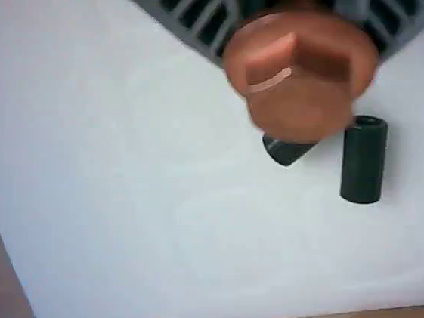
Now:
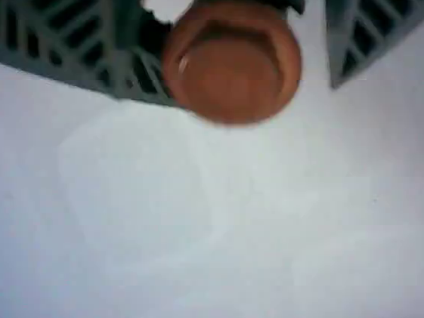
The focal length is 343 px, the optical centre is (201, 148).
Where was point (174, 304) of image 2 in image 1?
out of view
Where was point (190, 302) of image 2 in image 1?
out of view
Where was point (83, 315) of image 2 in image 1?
out of view
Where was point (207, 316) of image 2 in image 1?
out of view
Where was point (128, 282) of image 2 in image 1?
out of view
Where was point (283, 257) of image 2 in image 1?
out of view
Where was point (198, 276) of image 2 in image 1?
out of view
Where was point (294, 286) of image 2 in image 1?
out of view
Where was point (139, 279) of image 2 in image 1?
out of view
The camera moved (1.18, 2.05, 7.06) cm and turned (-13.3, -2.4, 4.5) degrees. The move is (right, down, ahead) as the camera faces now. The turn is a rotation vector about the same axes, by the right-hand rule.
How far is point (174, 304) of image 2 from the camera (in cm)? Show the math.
Same point in image 1: out of view, so can't triangulate
Depth ≈ 21.3 cm
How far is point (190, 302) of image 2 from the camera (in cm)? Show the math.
Same point in image 1: out of view, so can't triangulate
Depth ≈ 21.5 cm
